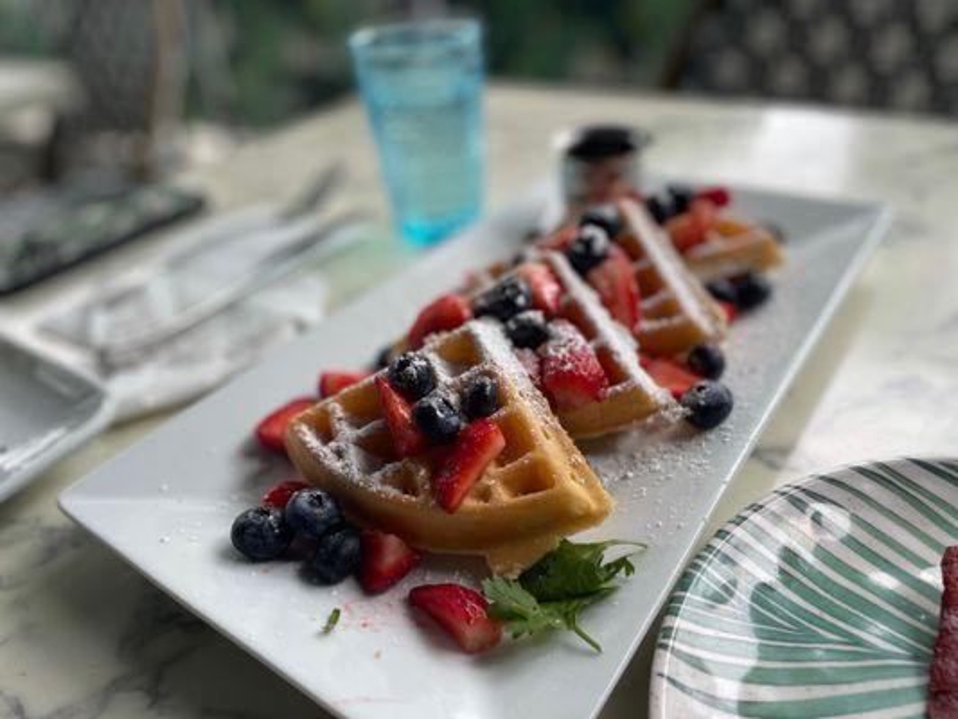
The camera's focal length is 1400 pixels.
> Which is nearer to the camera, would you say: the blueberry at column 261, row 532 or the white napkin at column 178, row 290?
the blueberry
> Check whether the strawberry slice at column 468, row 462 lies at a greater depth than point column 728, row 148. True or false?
false
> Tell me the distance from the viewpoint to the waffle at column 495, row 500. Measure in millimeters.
400 mm
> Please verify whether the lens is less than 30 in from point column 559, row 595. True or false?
true
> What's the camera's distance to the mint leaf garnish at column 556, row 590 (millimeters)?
381 mm
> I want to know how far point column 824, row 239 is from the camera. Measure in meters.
0.563 m
